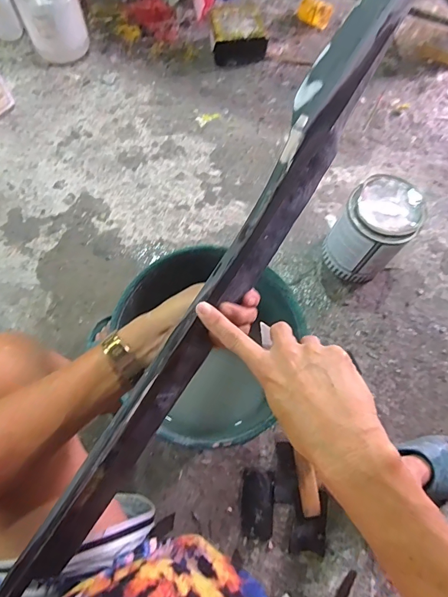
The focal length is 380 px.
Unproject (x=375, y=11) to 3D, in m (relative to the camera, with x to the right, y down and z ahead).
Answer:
(0.163, -0.310, 0.393)

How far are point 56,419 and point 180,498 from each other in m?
0.533

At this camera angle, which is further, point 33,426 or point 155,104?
point 155,104

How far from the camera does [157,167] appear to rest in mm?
1074

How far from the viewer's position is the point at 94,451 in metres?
0.339

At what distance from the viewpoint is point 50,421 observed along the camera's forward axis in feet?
1.202

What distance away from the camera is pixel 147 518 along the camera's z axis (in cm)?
54.8

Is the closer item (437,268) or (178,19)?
(437,268)

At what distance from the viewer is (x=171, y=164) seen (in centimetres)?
108.2

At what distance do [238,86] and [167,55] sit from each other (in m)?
0.269

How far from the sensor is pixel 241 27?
115.4cm

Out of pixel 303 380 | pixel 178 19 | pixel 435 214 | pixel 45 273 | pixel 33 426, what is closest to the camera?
pixel 303 380

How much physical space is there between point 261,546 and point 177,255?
59.8 centimetres

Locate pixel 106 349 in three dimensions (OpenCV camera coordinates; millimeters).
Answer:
(-116, 50, 380)

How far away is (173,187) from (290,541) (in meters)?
0.883

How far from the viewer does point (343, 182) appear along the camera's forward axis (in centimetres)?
108.3

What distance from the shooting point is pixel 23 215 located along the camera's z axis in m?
1.001

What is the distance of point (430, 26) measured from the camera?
111.6cm

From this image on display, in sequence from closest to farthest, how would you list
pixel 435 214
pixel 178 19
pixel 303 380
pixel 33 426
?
pixel 303 380, pixel 33 426, pixel 435 214, pixel 178 19

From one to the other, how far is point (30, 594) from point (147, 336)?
30.6 cm

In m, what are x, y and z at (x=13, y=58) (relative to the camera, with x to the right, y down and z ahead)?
(-0.687, -0.785, 1.201)

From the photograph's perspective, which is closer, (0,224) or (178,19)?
(0,224)

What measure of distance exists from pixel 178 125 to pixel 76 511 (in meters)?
1.067
